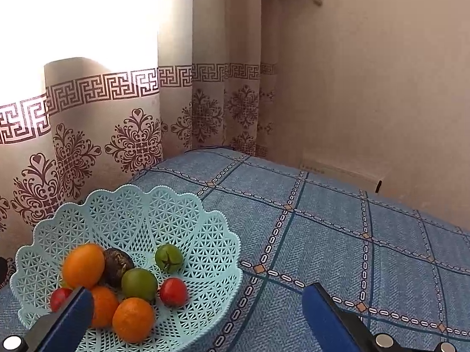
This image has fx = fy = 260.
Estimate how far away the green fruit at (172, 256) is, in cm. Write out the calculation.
True size ≈ 2.8 cm
Opposite edges: (155, 261), (182, 254)
Size in the image = √((182 − 155)² + (261 − 254)²) = 28 px
Distance from the camera = focal length × true size ÷ size in the image = 260 × 2.8 ÷ 28 = 26.0 cm
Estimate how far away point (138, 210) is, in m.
0.309
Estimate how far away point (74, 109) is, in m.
0.394
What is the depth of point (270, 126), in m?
1.135
